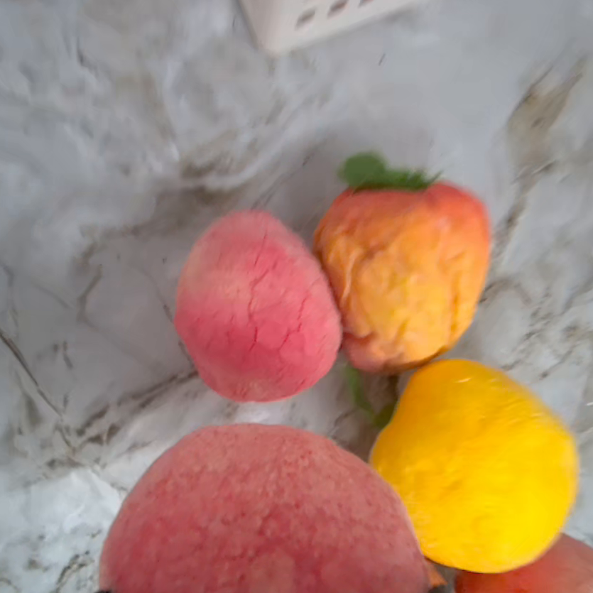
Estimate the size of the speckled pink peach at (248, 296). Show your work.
Physical size ~ 6.0 cm
Edges: (212, 224), (296, 393)
Apparent size = sqrt((296 - 212)**2 + (393 - 224)**2) = 189 px
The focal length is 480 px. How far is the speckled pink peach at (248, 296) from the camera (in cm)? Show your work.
Distance from the camera = focal length * physical size / apparent size = 480 * 6.0 / 189 = 15.2 cm
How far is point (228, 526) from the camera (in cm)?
8.5
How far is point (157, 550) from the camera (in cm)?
8.6
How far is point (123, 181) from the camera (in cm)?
20.1
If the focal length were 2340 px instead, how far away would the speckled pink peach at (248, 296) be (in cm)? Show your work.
Distance from the camera = focal length * physical size / apparent size = 2340 * 6.0 / 189 = 74.3 cm
